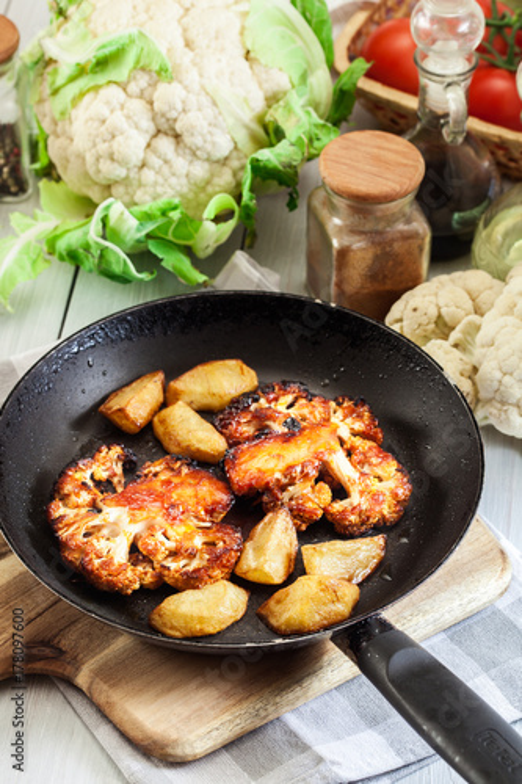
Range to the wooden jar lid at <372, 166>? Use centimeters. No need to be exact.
92 cm
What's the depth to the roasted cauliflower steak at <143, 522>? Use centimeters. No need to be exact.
83 cm
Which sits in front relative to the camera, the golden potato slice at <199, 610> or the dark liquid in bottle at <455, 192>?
the golden potato slice
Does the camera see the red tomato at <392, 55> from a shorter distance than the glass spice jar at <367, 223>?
no
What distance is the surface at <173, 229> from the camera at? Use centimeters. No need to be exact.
101 cm
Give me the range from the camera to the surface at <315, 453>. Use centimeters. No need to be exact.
86 cm
